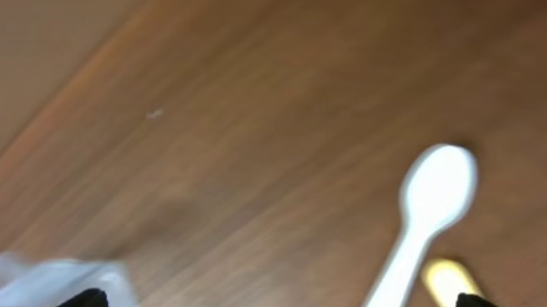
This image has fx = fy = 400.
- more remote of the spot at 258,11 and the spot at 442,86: spot at 258,11
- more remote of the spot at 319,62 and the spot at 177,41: spot at 177,41
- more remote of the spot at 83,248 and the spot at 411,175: spot at 83,248
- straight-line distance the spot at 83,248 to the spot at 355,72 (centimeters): 28.5
